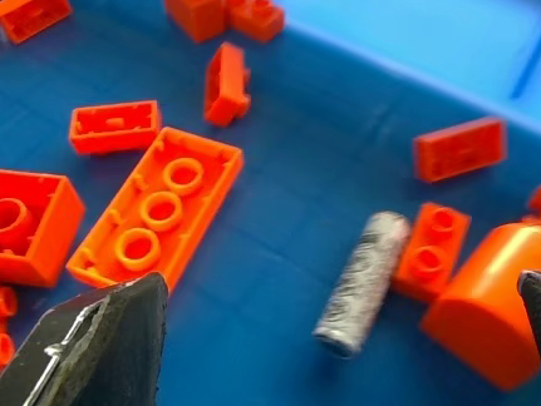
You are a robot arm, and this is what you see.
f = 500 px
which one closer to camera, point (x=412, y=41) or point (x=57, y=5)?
Point (x=412, y=41).
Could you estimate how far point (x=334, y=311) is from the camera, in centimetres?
14.1cm.
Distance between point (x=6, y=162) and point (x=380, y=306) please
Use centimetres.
14.7cm.
